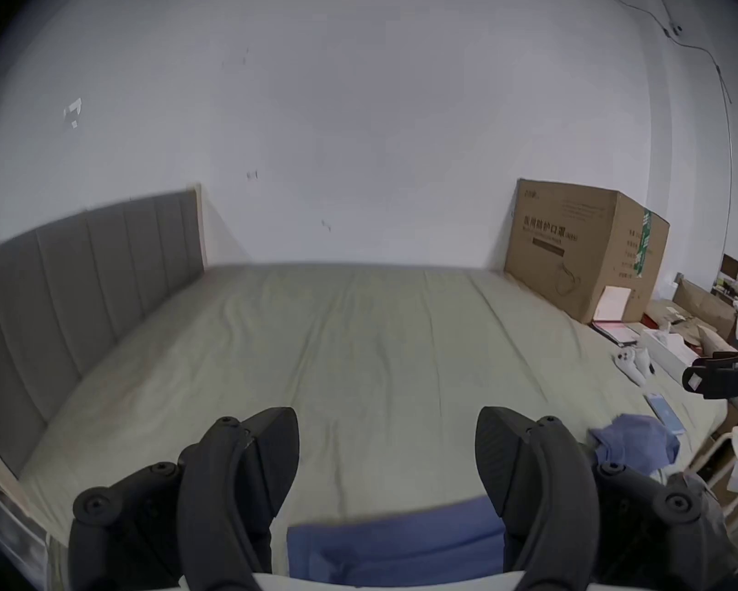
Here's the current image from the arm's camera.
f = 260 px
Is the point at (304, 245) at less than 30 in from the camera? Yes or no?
no

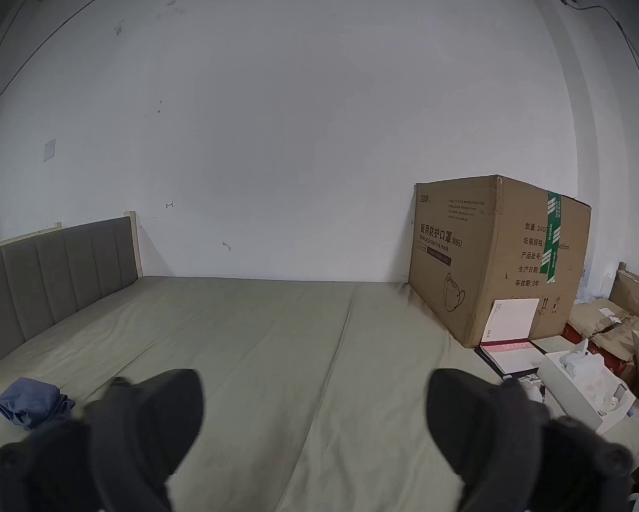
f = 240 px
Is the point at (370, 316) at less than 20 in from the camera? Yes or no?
no

